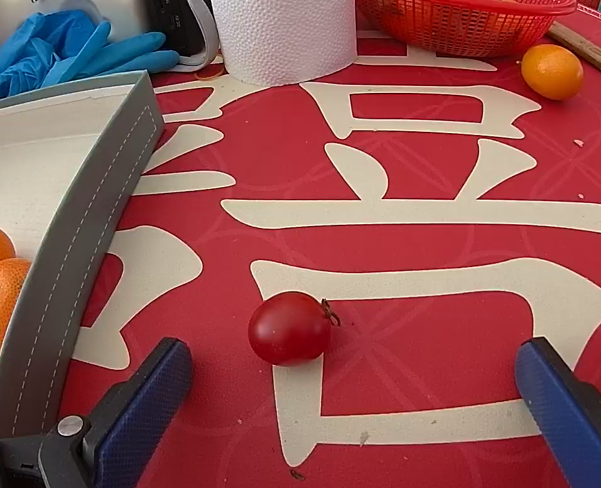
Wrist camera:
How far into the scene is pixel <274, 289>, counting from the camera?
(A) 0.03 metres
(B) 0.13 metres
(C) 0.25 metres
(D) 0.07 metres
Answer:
(B)
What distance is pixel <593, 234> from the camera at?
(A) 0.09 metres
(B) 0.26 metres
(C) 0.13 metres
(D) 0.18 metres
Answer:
(C)
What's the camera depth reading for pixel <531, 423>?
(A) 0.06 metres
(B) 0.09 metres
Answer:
(B)
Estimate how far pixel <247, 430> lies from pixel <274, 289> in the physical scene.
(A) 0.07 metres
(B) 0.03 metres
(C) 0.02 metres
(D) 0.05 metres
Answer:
(D)
